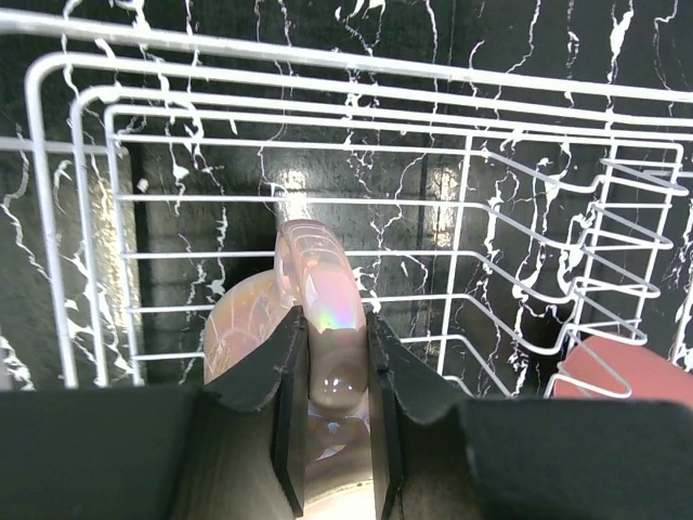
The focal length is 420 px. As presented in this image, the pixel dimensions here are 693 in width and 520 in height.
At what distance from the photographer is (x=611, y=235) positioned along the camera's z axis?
12.70 inches

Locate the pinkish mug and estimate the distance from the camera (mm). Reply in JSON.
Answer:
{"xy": [233, 325], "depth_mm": 170}

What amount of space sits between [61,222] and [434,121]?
0.222 meters

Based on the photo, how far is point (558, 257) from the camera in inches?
12.55

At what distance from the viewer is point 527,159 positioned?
0.290m

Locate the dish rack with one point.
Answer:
(43,217)

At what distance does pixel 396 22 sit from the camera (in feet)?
0.799

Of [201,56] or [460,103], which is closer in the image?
[201,56]

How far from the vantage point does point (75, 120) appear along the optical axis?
0.208m

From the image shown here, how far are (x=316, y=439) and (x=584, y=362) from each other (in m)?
0.254

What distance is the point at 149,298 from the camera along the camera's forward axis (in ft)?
0.807

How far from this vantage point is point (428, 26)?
0.249 meters

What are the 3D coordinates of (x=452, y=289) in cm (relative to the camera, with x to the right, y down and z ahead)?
(7.4, 1.8, 29.9)

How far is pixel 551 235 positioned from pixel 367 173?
152 millimetres

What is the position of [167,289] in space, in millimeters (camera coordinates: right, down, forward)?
(-106, 15, 247)

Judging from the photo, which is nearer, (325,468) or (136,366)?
(325,468)

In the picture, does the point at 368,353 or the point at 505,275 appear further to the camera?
the point at 505,275

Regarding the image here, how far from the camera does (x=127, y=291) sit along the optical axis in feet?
0.792

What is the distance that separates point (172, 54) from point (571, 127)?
25.9 cm
